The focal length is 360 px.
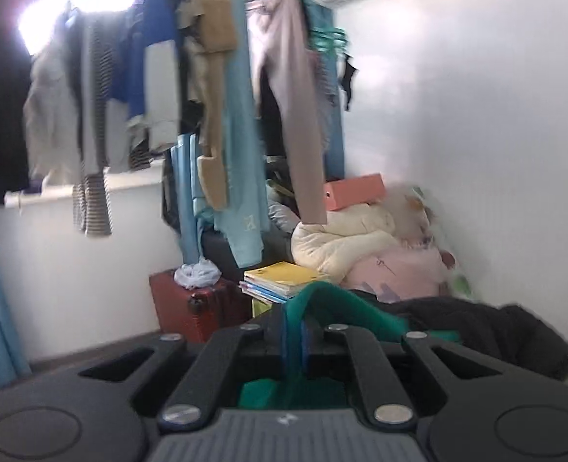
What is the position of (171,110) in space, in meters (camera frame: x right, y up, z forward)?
(-0.299, 0.318, 0.892)

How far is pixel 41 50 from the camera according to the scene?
801mm

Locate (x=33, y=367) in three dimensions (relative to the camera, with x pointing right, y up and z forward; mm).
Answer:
(-1337, -724, 1496)

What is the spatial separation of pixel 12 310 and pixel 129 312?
0.671 meters

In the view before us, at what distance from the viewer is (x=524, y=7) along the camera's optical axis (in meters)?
1.082

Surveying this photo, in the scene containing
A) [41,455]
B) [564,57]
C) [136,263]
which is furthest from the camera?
[136,263]

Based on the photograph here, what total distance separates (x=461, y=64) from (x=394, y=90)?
38.4 cm

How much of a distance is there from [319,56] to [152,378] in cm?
138.2

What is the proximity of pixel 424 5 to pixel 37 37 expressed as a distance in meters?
1.674

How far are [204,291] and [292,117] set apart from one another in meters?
0.850

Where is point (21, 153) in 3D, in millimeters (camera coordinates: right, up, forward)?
(-770, 226, 841)

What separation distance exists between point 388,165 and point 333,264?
712mm

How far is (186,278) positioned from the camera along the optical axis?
1.732 metres

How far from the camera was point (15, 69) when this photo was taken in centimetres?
71.5

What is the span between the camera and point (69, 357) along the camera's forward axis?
1628 millimetres

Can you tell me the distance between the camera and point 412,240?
4.669ft

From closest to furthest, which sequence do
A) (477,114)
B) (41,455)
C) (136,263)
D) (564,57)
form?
1. (41,455)
2. (564,57)
3. (477,114)
4. (136,263)

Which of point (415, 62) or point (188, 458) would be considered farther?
point (415, 62)

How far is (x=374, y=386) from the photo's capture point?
6.4 cm

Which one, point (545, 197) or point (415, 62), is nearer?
point (545, 197)

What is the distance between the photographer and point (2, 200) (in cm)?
87.1

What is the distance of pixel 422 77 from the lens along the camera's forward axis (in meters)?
1.544
